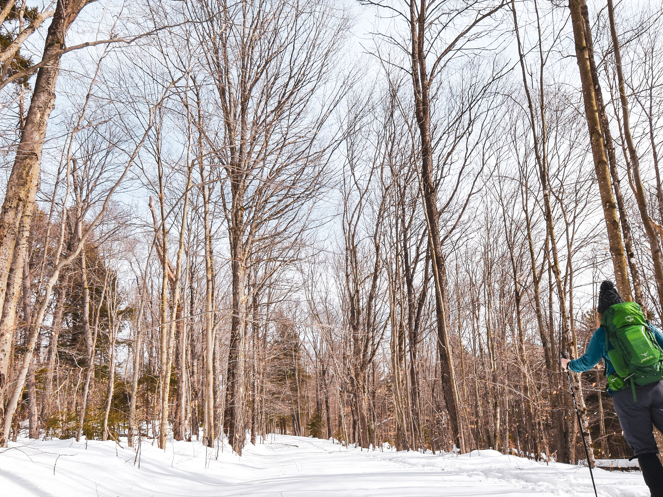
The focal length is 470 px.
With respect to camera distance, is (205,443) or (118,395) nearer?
(205,443)

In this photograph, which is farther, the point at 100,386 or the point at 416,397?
the point at 100,386

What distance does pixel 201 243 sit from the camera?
14301mm

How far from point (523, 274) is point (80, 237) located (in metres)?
14.7

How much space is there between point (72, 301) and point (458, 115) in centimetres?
1792

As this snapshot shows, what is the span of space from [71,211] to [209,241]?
6.92 metres

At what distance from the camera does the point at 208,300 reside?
1023 cm

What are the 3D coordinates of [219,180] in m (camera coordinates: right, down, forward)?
(-1.72, -1.07, 7.43)

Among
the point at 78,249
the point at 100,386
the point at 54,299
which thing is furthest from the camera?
the point at 100,386

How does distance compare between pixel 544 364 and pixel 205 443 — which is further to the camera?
pixel 544 364

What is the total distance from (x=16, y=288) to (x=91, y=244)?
8.00 m

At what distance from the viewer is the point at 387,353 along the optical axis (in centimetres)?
2040

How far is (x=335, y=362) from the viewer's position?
17390 millimetres

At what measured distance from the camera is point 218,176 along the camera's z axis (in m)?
9.10

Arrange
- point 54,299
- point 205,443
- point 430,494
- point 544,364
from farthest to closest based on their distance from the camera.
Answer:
point 54,299, point 544,364, point 205,443, point 430,494

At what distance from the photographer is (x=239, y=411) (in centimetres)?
1161

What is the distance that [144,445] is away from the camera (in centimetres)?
1251

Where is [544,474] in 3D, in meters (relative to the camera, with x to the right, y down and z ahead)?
(2.10, 2.20, 4.61)

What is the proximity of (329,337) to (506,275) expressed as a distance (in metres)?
8.51

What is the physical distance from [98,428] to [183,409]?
8.51 m

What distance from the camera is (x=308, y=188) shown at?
459 inches

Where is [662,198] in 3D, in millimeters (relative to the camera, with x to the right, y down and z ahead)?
(6876, -1046, 9358)

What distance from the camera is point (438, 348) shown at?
1060cm
